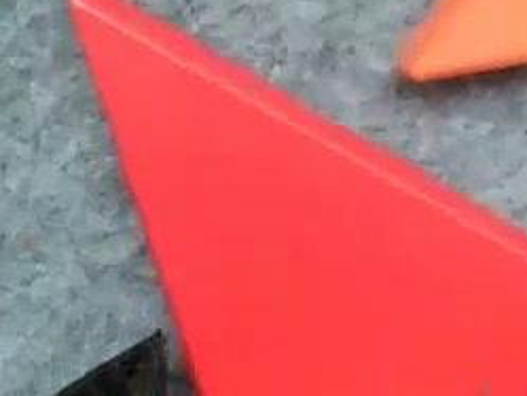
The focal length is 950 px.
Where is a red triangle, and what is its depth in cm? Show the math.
Position in the image: (373, 327)
Edge pixels: (183, 335), (515, 226)
Span in pixels = sqrt((515 - 183)^2 + (335 - 226)^2) = 349 px
True span: about 3.9 cm
Distance from the camera = focal length * true span / span in pixels = 950 * 3.9 / 349 = 10.6 cm
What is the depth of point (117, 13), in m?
0.099
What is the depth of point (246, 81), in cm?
10.2
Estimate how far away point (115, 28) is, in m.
0.098
